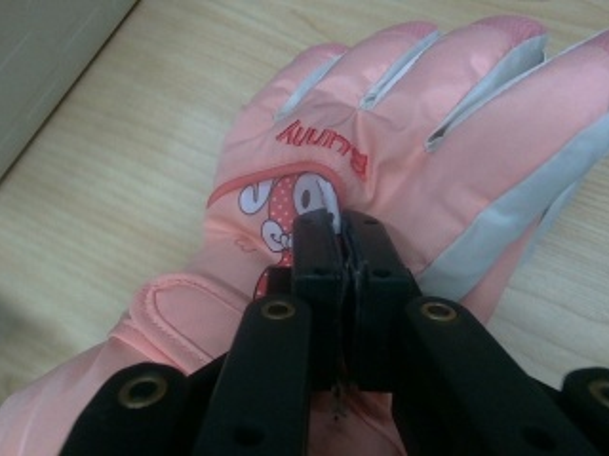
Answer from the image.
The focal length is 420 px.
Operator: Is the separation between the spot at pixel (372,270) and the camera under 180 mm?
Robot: Yes.
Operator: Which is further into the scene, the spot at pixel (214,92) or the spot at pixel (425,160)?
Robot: The spot at pixel (214,92).
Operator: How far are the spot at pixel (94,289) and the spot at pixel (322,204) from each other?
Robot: 121 mm.
